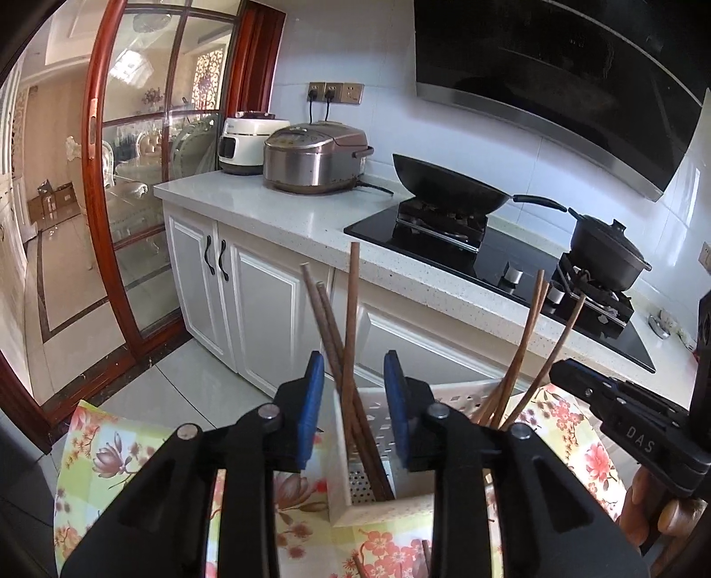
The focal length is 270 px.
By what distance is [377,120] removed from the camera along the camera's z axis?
0.87m

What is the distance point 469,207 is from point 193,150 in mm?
1156

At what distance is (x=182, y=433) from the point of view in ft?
0.21

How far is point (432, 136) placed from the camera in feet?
2.66

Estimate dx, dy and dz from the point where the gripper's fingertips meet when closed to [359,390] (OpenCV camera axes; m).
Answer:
(0.004, 0.030, 0.045)

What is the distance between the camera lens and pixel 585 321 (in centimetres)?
41.4

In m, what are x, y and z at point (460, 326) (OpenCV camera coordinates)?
(0.183, 0.058, 0.445)

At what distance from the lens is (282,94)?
97.1 centimetres

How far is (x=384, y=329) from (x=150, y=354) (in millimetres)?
1209

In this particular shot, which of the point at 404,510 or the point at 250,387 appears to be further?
the point at 250,387

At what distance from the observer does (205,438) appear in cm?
6.6

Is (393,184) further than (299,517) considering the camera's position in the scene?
Yes

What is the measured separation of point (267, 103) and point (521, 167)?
111.0 cm

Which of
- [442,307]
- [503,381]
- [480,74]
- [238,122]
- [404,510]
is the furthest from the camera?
[238,122]

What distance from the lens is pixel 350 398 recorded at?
163mm

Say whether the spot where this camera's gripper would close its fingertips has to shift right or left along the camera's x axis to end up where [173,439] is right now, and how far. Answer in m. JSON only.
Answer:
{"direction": "left", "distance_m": 0.054}

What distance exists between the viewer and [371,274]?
46.4 centimetres

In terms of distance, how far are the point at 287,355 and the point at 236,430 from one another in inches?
28.29

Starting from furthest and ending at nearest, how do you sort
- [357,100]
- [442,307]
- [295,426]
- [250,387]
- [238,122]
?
1. [250,387]
2. [357,100]
3. [238,122]
4. [442,307]
5. [295,426]

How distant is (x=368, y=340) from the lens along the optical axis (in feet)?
1.87

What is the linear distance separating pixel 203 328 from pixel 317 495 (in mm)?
973

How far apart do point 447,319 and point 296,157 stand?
553mm

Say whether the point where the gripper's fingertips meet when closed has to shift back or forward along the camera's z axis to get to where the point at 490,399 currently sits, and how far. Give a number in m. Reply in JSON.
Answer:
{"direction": "forward", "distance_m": 0.066}

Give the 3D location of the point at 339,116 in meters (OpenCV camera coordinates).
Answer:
(-0.060, -0.697, 0.922)

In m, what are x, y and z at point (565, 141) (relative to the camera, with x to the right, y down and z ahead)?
(0.629, -0.449, 0.537)

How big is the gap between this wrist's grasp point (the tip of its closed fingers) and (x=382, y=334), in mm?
422
